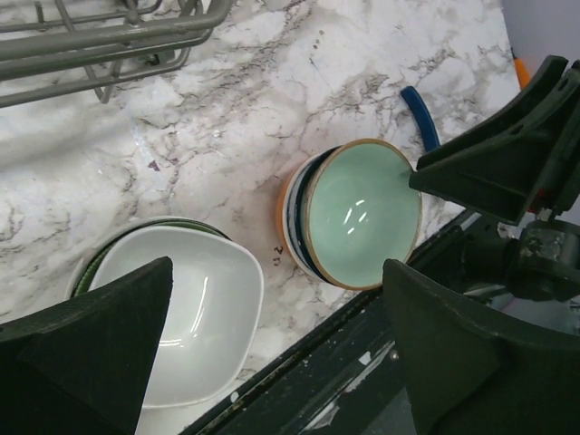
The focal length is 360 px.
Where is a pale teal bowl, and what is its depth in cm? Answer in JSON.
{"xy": [361, 217], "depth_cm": 32.9}
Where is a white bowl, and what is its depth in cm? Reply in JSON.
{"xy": [218, 278], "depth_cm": 24.0}
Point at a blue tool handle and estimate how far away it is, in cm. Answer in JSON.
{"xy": [410, 94], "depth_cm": 42.8}
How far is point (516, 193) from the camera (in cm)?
24.3
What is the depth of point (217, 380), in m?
0.22
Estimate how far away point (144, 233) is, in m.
0.19
